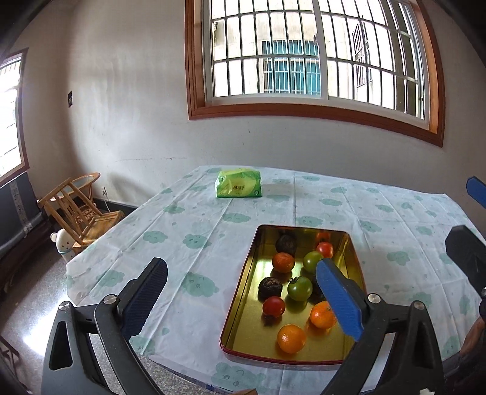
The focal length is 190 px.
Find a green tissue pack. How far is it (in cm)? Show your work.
Location: (238, 183)
Edges: (215, 183), (260, 182)
Span in the image = √((260 - 215)² + (183 - 182)²) = 45 px
Actual span ≈ 13.2 cm
Distance from the camera = focal length × actual span / span in the image = 190 × 13.2 / 45 = 55.7 cm
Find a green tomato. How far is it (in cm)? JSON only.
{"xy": [299, 288], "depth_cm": 23.5}
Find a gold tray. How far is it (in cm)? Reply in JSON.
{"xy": [248, 335], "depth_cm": 20.5}
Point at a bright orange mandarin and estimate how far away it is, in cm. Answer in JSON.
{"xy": [291, 338], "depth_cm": 17.2}
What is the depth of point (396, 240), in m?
0.328
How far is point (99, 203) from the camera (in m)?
1.763
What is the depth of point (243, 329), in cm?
21.3
